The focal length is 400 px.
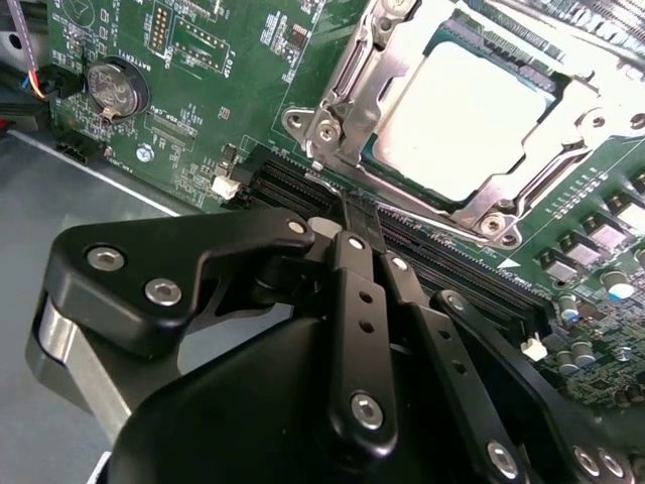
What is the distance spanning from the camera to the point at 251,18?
0.128 meters

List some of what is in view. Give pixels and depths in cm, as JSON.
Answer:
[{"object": "lowered cpu cover", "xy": [349, 85], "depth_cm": 12.7}]

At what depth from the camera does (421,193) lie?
0.146 metres

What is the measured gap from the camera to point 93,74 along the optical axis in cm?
14.6

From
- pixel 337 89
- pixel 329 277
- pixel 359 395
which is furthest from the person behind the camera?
pixel 337 89

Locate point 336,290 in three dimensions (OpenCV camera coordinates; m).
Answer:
(0.004, 0.012, 0.095)

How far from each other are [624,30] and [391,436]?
12.1 centimetres

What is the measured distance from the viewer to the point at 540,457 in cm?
8.2

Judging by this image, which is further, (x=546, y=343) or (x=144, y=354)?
(x=546, y=343)

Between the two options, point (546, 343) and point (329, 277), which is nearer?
point (329, 277)

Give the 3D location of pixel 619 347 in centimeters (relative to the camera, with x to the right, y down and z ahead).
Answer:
(13.4, 4.9, 17.7)

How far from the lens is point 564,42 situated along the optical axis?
0.111 m

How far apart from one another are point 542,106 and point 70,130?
0.596 feet

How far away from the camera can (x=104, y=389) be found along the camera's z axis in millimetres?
67

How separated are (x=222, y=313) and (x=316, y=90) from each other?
3.19 inches

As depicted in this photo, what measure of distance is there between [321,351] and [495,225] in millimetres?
97

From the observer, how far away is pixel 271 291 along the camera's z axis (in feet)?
0.369

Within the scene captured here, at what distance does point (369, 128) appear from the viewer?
13.3 cm
